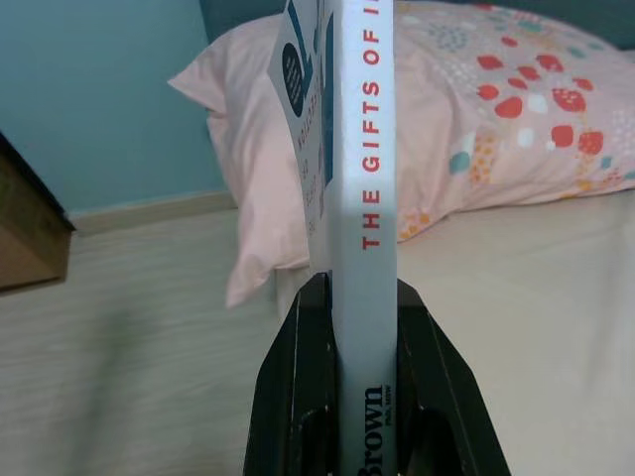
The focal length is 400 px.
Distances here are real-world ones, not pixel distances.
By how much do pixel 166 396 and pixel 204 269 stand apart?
268mm

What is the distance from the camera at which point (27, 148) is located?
765mm

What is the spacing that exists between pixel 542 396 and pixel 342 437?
348 millimetres

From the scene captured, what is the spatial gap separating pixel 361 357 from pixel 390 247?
20 millimetres

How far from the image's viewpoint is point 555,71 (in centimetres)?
47.0

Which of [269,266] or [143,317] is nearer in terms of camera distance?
[269,266]

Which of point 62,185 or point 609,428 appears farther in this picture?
point 62,185

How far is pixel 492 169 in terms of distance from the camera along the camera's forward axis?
0.424 meters

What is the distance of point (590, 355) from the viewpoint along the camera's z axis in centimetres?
36.4

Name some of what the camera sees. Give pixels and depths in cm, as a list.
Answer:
- white book (363, 198): 7.2 cm

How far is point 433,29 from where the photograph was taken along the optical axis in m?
0.506

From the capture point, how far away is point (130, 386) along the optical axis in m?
0.788

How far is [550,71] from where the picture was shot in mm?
468

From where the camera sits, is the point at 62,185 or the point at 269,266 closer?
the point at 269,266

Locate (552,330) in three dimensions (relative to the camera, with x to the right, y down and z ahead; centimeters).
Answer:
(22.6, 9.6, 38.1)

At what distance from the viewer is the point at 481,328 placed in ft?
1.255

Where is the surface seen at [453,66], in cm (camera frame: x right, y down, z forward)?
(15.5, -18.7, 45.2)

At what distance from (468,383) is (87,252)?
1012 millimetres
